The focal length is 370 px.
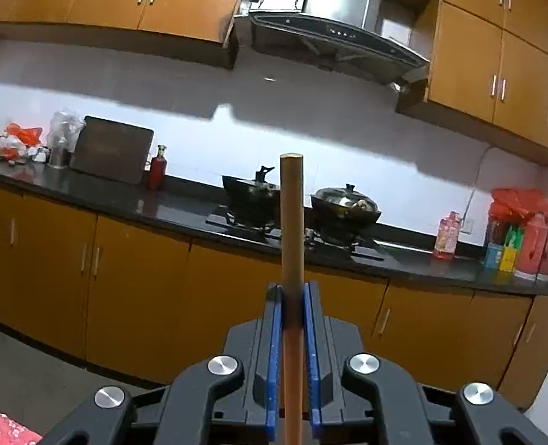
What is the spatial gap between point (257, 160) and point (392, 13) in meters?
1.143

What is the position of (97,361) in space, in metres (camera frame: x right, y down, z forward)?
(-0.765, 0.608, 1.387)

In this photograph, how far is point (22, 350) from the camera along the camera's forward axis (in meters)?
1.324

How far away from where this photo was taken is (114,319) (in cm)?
135.4

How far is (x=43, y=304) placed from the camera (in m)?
1.336

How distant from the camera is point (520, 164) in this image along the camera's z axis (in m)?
1.917

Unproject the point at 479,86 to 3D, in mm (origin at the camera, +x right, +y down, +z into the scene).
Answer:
(979, -643, 1474)

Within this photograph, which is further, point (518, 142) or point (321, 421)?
point (518, 142)

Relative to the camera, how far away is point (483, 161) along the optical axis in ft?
6.251

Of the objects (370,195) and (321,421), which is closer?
(321,421)

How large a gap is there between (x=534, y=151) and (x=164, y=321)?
2.066 meters

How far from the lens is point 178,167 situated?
184.4 centimetres

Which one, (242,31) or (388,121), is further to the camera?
(388,121)

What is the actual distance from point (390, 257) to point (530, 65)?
1.282m

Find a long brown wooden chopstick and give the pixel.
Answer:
(292, 229)

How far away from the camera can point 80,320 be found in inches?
53.24

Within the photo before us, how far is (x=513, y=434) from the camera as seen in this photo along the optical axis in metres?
0.052

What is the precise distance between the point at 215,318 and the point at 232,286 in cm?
14.6
